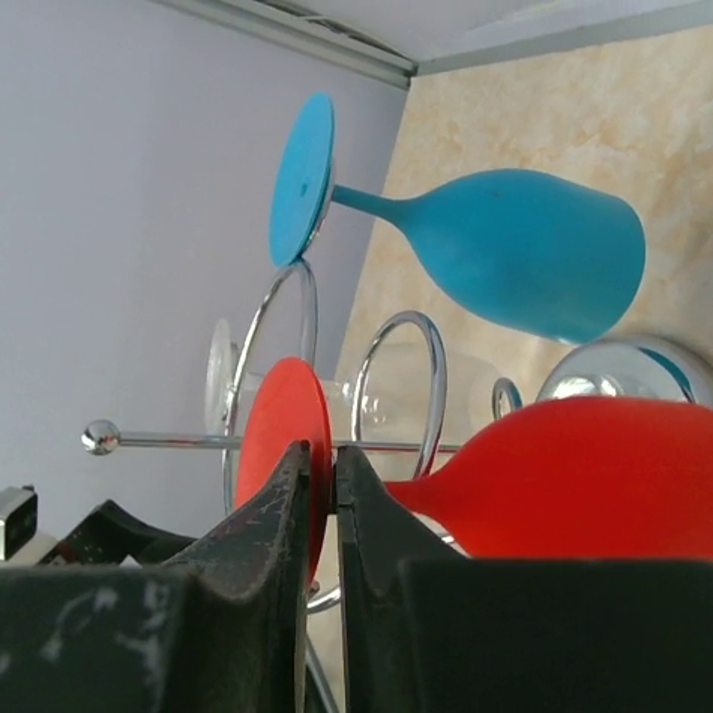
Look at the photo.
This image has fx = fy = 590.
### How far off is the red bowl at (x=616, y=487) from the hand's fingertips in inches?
Approximately 3 inches.

